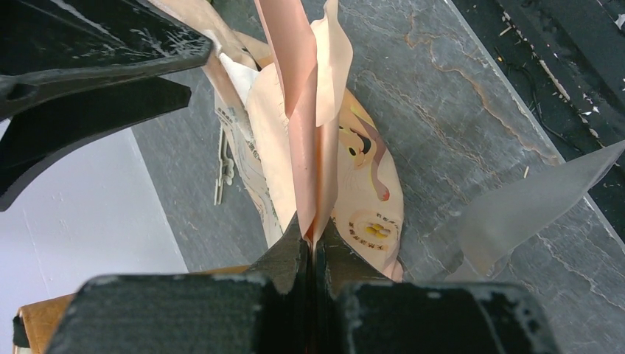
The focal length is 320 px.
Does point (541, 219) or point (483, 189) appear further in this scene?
point (483, 189)

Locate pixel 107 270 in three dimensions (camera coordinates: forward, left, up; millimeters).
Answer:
(645, 429, -190)

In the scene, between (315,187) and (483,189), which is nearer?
(315,187)

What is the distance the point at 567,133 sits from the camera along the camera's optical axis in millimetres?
211

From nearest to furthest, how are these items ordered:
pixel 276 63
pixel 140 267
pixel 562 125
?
pixel 276 63
pixel 562 125
pixel 140 267

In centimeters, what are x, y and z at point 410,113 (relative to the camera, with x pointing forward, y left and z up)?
(28.2, -8.3, 5.7)

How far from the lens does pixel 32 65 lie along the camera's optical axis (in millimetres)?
117

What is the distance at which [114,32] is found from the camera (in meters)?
0.135

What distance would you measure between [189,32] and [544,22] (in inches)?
8.58

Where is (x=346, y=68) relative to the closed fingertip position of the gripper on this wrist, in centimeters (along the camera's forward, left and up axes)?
(-4.1, -1.2, 5.6)

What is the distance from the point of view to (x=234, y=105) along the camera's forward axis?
0.607 feet

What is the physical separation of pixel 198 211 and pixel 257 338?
2.058 feet

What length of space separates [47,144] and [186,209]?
20.05 inches

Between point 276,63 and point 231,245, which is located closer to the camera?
point 276,63

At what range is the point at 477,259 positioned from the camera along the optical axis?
0.864 ft

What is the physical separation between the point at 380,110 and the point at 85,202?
68.3cm

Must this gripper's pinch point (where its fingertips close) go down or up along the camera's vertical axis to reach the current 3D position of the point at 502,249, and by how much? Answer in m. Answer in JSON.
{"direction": "down", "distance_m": 0.038}

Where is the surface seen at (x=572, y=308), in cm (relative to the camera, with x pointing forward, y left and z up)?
(22.7, -18.3, -9.4)

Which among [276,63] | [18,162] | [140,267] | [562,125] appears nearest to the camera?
[276,63]

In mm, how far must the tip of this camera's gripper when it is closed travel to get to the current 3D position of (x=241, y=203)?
373

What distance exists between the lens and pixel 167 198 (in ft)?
2.337

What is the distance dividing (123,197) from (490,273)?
2.454ft

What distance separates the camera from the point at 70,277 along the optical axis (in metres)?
0.606

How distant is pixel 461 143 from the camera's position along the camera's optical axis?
25.8cm

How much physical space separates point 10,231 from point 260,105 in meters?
0.713

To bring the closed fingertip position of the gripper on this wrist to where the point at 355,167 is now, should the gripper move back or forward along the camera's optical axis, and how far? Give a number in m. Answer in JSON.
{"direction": "forward", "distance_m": 0.055}

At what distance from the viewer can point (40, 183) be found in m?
0.646
